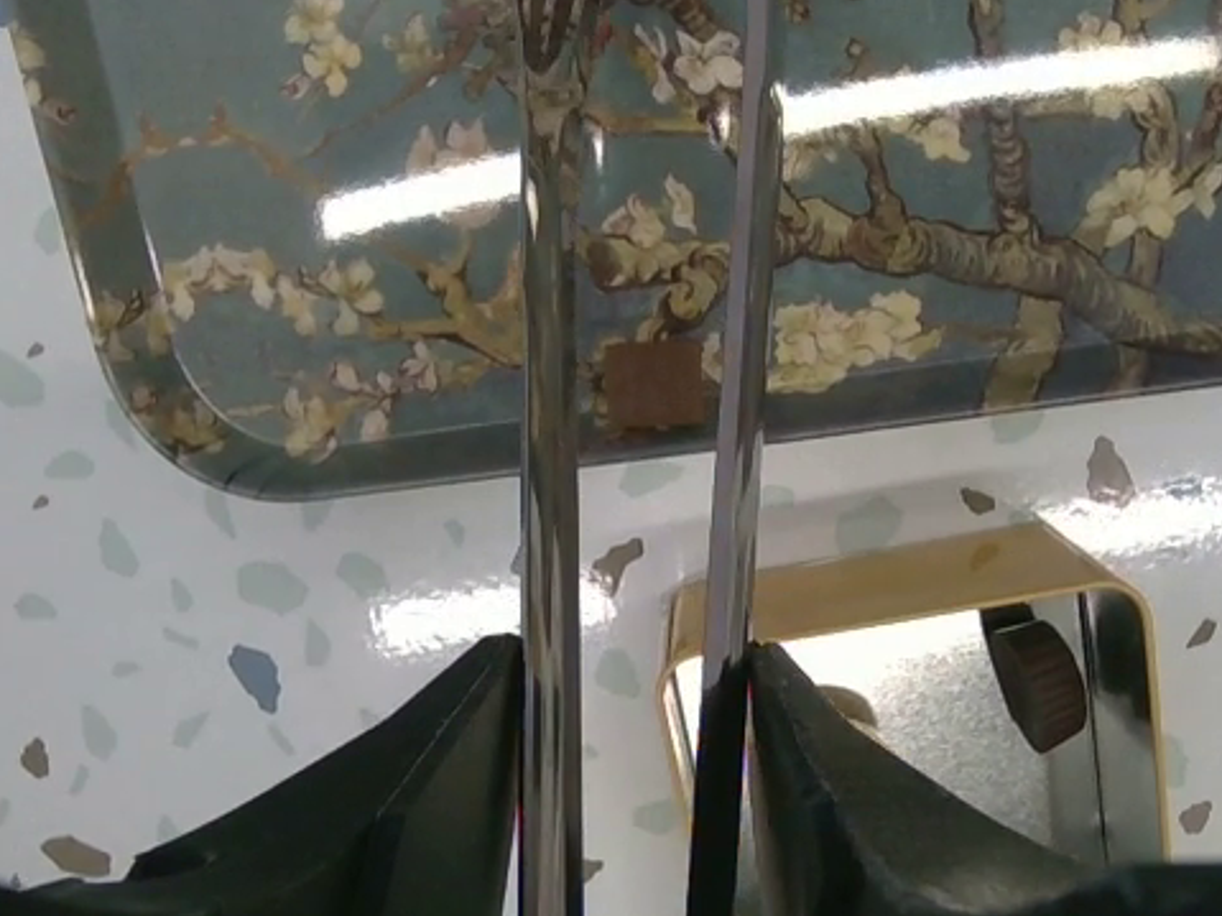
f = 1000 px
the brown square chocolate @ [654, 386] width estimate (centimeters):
2.4
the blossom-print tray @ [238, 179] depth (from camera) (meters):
0.248
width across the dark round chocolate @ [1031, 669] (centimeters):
2.3
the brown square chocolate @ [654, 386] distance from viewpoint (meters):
0.241
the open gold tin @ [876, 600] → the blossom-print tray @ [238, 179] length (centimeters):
19.0
